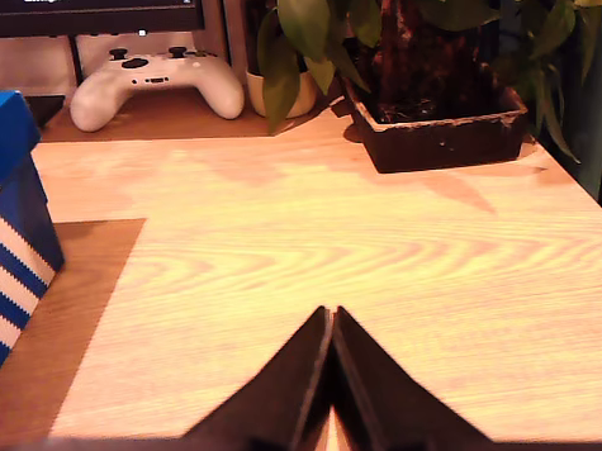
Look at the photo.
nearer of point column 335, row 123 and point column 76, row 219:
point column 76, row 219
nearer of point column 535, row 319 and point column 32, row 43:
point column 535, row 319
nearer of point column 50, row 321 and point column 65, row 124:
point column 50, row 321
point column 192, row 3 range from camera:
16.2 in
